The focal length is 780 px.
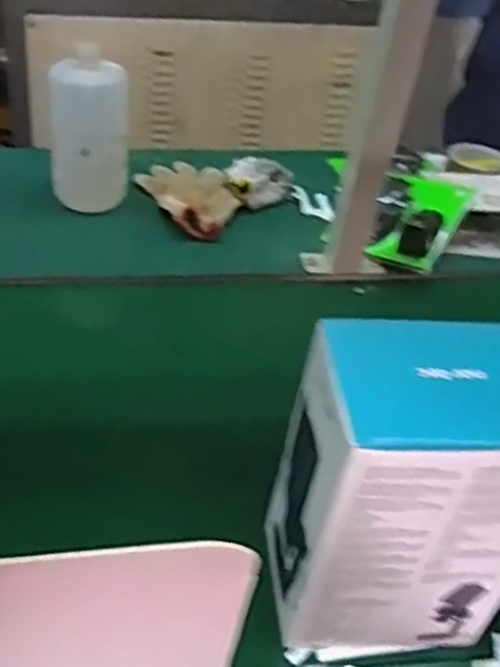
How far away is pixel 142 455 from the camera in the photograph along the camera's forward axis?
0.768 meters

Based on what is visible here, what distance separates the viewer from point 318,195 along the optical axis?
1.138m

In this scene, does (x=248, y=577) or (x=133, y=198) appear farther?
(x=133, y=198)

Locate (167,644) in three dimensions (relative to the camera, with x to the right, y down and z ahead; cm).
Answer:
(-2.7, 10.2, 24.7)

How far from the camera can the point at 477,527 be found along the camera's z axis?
50.6 cm

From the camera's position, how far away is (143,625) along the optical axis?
0.237 m

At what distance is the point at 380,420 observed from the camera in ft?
1.516

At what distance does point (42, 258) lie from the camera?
1.048 m

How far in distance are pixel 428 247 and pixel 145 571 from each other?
86.0 cm

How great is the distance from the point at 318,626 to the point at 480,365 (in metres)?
0.218

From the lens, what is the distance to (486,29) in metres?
2.068

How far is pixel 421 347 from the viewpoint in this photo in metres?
0.515

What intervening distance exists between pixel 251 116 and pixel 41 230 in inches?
49.20

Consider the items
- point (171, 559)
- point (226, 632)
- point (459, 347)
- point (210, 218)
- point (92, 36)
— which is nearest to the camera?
point (171, 559)

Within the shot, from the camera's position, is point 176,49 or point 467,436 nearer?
point 467,436

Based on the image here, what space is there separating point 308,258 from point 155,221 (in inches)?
8.83

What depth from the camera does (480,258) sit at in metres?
1.067

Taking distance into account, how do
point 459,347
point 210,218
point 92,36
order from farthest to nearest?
point 92,36 > point 210,218 > point 459,347

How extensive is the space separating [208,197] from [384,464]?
2.219 feet

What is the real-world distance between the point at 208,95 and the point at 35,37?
469 mm

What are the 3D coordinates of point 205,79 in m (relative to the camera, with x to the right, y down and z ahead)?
(-0.123, -0.663, 2.092)

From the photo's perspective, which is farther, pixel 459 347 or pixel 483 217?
pixel 483 217

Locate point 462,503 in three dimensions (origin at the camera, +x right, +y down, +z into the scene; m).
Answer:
(0.131, 0.107, 0.488)
